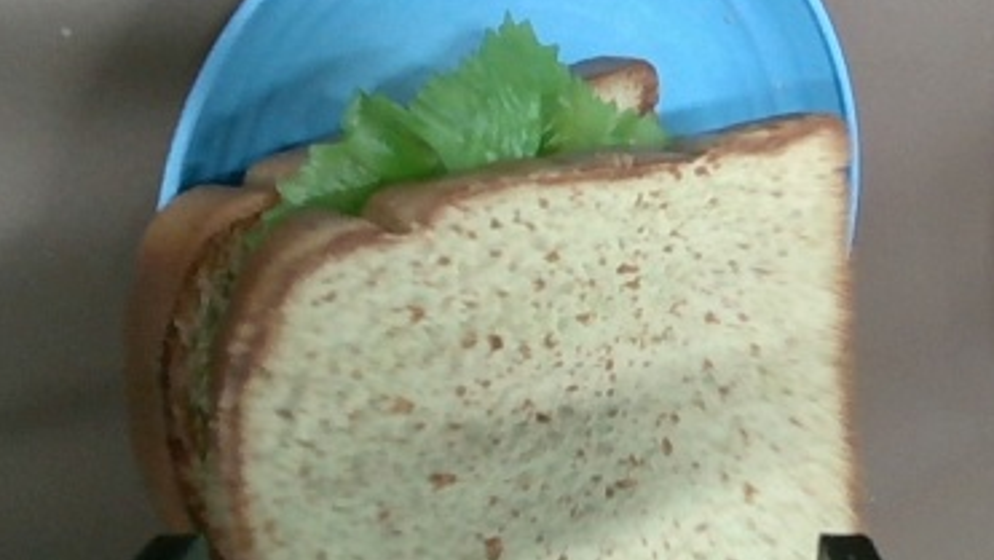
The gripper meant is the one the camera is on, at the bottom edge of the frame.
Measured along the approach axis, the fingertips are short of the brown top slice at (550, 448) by 4.6 cm.
